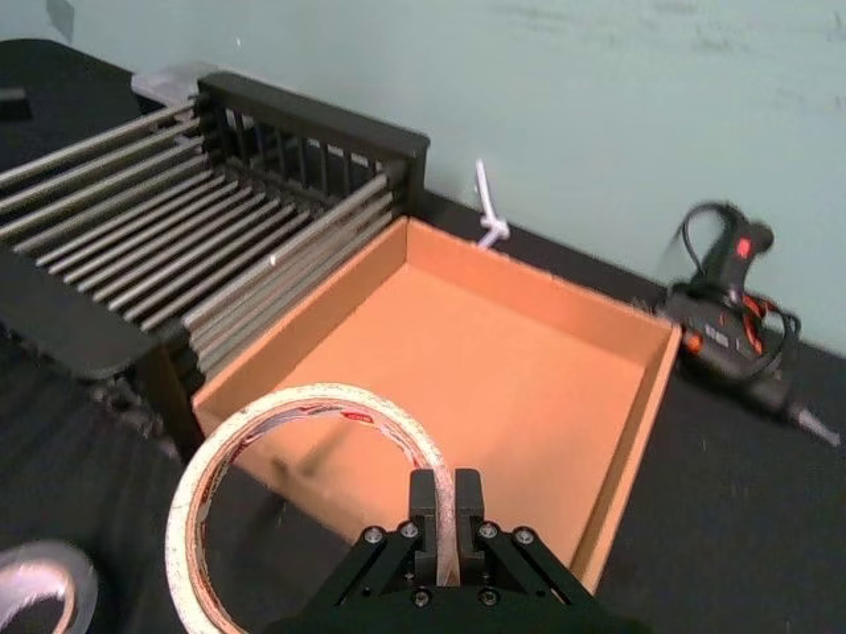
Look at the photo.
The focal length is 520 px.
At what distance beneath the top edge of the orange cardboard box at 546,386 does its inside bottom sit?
Around 3.8 cm.
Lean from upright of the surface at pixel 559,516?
Around 88 deg.
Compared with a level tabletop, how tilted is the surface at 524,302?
Around 87 deg.
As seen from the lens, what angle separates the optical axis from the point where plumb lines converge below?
Around 47 deg.
